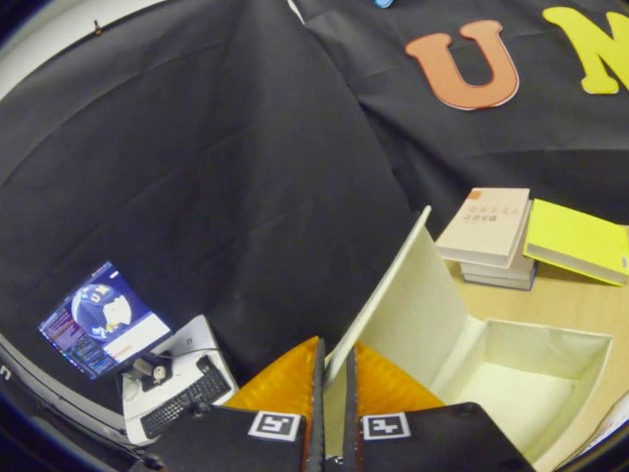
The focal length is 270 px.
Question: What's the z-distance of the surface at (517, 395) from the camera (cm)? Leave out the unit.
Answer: 25.3

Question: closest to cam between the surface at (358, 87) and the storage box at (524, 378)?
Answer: storage box at (524, 378)

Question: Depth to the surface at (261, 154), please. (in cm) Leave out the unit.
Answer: 78.9

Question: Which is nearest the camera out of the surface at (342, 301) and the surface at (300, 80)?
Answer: surface at (300, 80)

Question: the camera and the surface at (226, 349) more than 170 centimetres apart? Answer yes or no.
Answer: No

